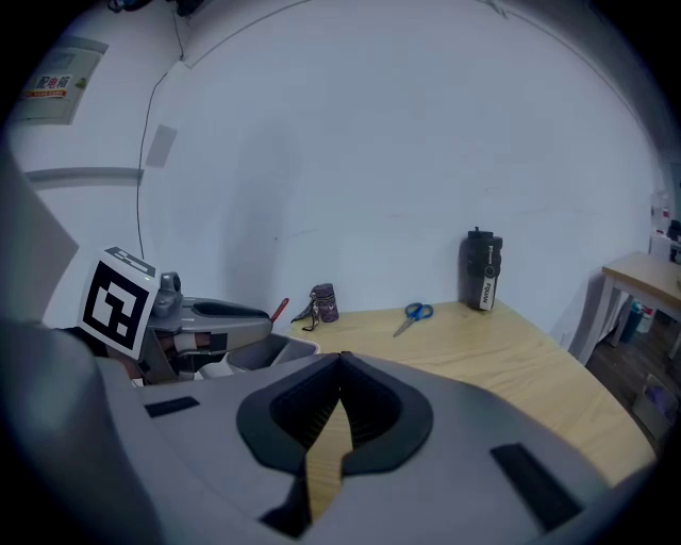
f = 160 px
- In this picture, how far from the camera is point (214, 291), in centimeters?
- roughly 53 cm
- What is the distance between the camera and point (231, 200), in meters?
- roughly 0.42 m
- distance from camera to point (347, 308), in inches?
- roughly 18 in
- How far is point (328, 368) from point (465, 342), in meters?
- roughly 0.30 m
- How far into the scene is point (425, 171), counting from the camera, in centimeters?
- roughly 32 cm
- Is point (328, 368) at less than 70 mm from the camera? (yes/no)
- no
